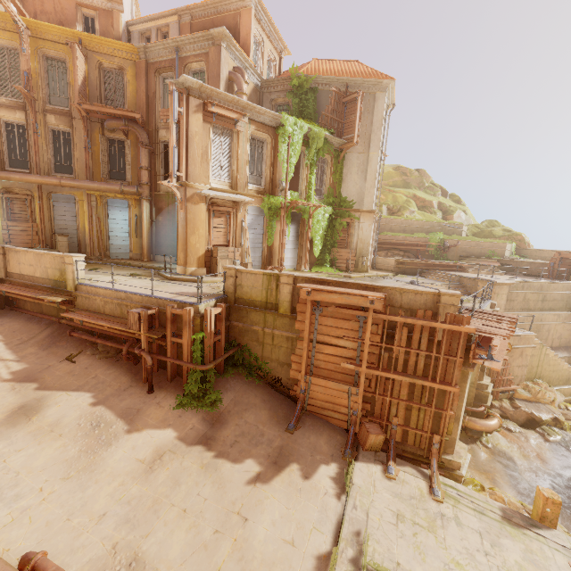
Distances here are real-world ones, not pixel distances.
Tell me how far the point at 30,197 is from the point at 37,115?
15.6ft

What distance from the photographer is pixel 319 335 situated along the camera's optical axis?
32.7 feet

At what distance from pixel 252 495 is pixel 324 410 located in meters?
3.80

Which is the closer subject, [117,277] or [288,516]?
[288,516]

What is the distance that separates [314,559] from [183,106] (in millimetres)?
16576

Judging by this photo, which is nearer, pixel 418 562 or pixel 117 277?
pixel 418 562

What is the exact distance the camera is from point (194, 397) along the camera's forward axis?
9.52m

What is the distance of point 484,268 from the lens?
914 inches

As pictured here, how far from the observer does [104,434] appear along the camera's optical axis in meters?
7.98

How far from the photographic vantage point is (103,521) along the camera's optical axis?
19.9 ft

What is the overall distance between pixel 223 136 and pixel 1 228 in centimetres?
1452

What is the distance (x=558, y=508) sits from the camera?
769 cm

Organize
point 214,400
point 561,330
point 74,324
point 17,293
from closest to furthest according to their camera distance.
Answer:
point 214,400
point 74,324
point 17,293
point 561,330

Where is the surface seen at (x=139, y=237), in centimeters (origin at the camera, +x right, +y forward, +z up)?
(-996, 1950, 326)

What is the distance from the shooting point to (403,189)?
35781 mm

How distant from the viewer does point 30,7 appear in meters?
17.3

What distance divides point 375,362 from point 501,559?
17.1 feet

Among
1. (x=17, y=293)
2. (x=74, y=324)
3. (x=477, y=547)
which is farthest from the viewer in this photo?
(x=17, y=293)

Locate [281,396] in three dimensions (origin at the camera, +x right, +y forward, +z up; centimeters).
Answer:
(-15, 1064, -414)

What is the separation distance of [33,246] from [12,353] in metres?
10.3

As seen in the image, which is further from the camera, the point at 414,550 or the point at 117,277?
the point at 117,277

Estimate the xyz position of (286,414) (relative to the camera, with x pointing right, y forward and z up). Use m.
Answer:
(0.05, 9.87, -4.46)

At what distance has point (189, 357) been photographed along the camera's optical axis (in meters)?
9.62
